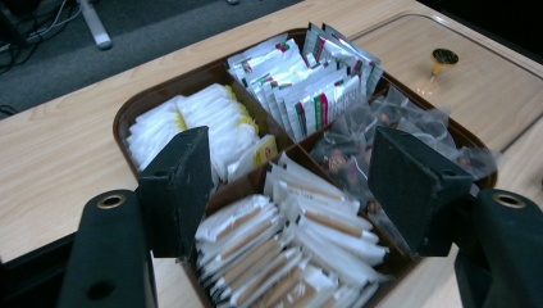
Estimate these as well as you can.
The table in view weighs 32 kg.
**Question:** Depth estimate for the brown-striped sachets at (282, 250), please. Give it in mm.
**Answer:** 196 mm

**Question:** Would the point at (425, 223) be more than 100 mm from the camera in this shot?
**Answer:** nope

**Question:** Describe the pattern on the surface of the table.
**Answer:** The table has a light wood-grain pattern.

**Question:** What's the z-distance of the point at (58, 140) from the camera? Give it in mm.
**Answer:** 307 mm

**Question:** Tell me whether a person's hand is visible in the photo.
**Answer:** No, there is no person's hand visible.

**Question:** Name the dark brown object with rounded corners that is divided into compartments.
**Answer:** A divided tray

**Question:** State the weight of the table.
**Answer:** The table weighs 32 kg.

